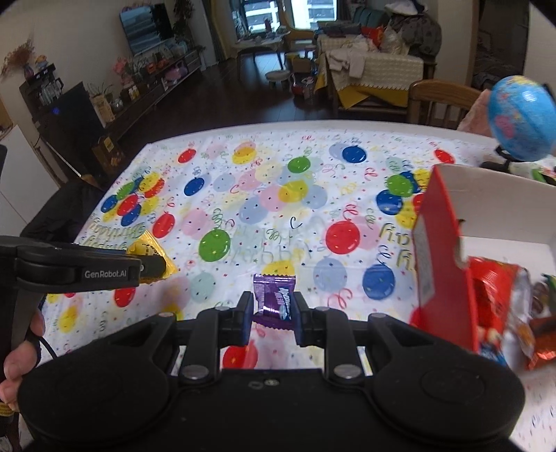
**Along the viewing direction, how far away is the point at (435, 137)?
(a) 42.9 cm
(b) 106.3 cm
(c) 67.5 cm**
(a) 42.9 cm

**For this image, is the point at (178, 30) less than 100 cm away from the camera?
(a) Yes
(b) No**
(b) No

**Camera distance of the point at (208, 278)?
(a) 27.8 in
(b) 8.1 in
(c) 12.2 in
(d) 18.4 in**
(c) 12.2 in

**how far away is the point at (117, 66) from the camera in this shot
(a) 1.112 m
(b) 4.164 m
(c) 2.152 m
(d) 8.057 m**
(c) 2.152 m

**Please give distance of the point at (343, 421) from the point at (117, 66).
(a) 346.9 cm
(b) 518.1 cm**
(a) 346.9 cm

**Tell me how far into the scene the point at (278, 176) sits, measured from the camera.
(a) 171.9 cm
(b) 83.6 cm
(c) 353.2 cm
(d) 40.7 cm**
(d) 40.7 cm

